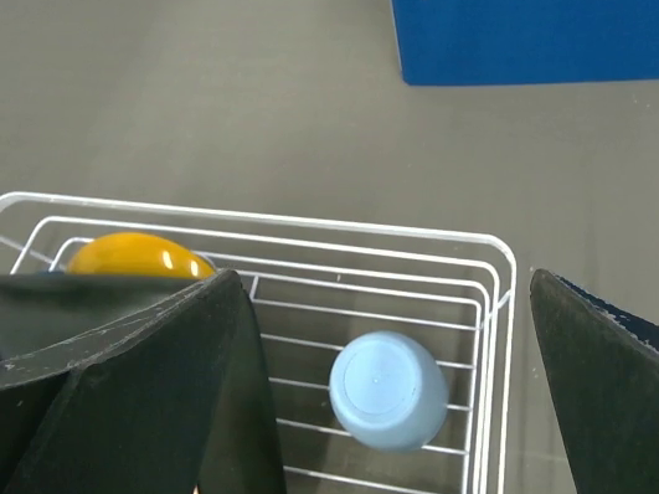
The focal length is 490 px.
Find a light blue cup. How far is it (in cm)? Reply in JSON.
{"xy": [389, 389], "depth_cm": 26.7}
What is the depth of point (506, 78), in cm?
49.8
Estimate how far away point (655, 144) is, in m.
0.457
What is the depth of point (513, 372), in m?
0.382
